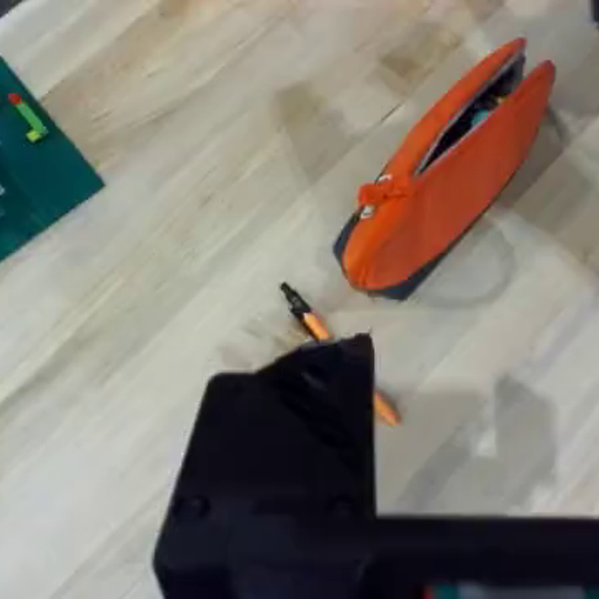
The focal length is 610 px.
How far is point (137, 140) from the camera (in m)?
0.52
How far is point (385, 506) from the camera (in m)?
0.47
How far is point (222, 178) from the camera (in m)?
0.52
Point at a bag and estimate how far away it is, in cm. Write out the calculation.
Pixel: (448, 167)
Edge pixels: (350, 283), (541, 62)
Size in pixels = sqrt((541 - 350)^2 + (283 - 62)^2) = 292 px
Real size: about 22.2 cm
Distance = focal length * real size / size in pixels = 610 * 22.2 / 292 = 46.4 cm
